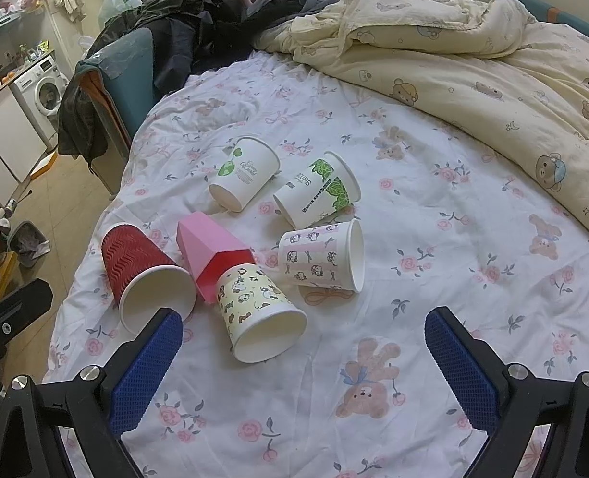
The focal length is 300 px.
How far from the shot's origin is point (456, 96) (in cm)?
37.6

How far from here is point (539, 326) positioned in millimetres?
211

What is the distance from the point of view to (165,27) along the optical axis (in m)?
0.622

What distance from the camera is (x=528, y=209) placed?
29.1cm

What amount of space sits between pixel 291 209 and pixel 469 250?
20.6 centimetres

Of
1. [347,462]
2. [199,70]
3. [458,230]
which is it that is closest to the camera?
[347,462]

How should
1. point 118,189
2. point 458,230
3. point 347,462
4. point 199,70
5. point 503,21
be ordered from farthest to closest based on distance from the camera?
point 118,189, point 199,70, point 503,21, point 458,230, point 347,462

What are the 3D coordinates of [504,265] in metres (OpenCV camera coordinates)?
(0.230, 0.032, 0.264)

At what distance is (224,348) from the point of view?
0.270 meters

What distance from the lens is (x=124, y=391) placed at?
0.213ft

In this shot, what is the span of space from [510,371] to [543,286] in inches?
10.55

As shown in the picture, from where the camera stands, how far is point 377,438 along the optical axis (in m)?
0.192

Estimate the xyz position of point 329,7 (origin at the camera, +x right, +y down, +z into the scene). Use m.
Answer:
(0.108, -0.742, 0.731)

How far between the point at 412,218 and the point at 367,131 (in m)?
0.192

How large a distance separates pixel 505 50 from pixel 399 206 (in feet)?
1.717

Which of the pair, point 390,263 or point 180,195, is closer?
point 390,263

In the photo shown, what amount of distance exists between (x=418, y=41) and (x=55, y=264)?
158.7 centimetres

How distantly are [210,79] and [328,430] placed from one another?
2.471ft

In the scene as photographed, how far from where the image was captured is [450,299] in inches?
10.34

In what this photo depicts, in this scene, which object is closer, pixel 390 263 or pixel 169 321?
pixel 169 321

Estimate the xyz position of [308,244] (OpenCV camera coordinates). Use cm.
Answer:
(1.3, 0.5, 26.4)

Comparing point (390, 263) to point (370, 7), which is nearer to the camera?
point (390, 263)

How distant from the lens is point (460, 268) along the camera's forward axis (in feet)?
0.920
